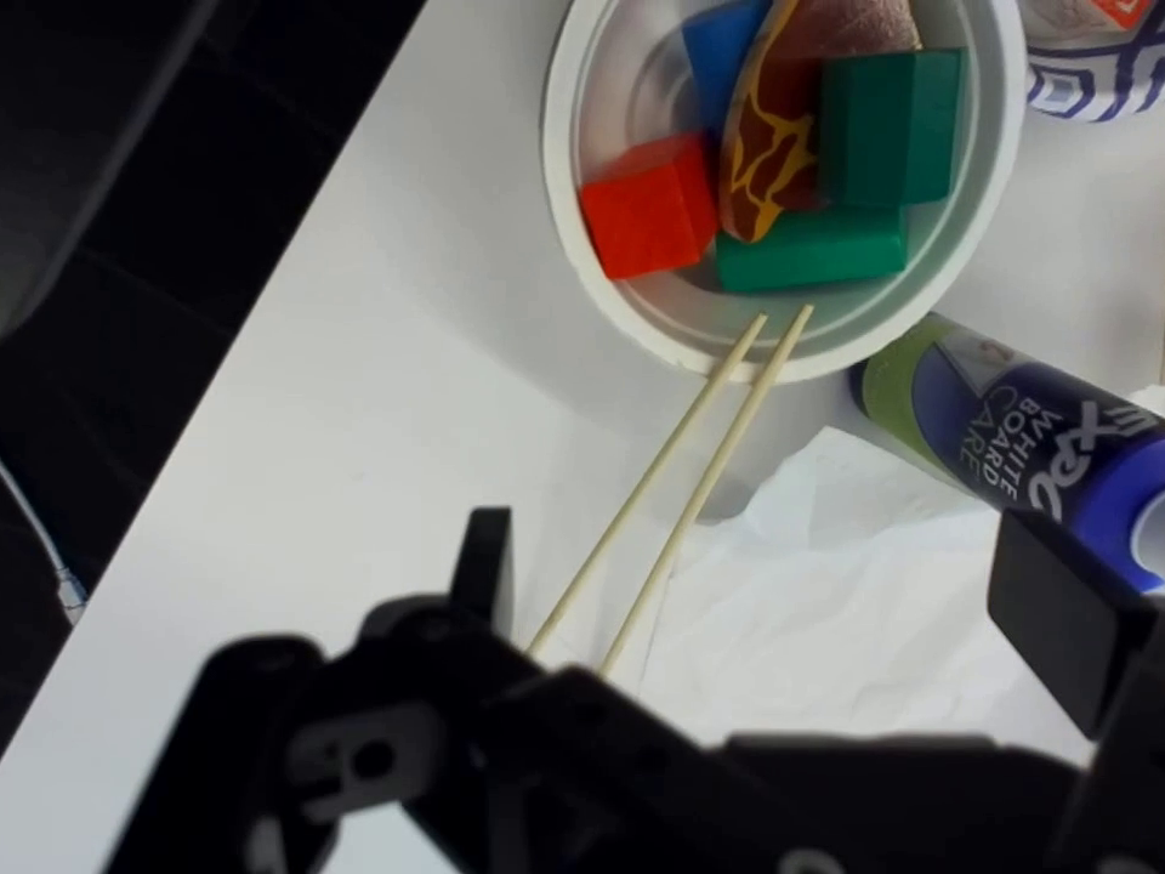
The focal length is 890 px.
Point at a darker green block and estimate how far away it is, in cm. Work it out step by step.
Location: (892, 92)
Endpoints: (888, 206), (893, 53)
Size in the image = sqrt((893 - 888)^2 + (206 - 53)^2) = 153 px
Real size ≈ 4.1 cm
Distance from the camera = focal length * real size / size in the image = 890 * 4.1 / 153 = 23.8 cm
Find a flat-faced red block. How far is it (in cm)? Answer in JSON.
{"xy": [649, 208], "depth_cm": 26.1}
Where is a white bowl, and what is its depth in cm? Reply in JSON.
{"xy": [617, 89], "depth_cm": 31.1}
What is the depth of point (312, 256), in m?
0.31
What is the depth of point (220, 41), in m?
0.94
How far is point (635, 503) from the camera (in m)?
0.32
